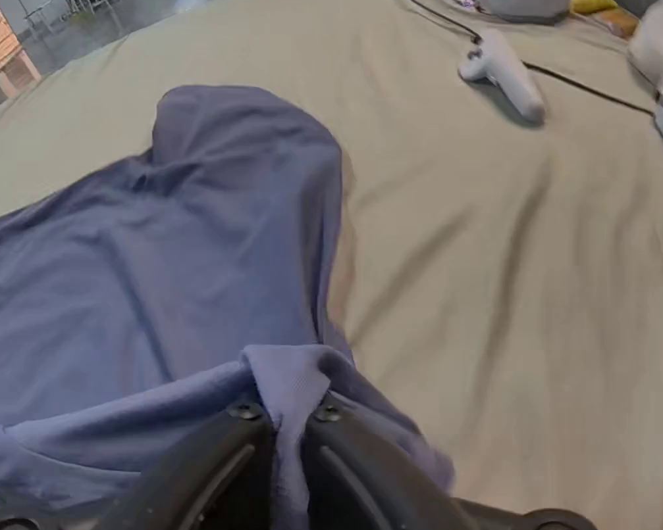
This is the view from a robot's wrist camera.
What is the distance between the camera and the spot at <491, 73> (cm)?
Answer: Depth: 33.2 cm.
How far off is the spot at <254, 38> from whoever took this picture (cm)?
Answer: 52.2 cm, roughly.
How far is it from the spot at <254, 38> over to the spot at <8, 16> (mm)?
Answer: About 7255 mm.
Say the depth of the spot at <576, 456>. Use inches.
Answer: Approximately 6.7 in.
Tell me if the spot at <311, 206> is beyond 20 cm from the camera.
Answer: yes
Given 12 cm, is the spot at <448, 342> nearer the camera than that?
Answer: no
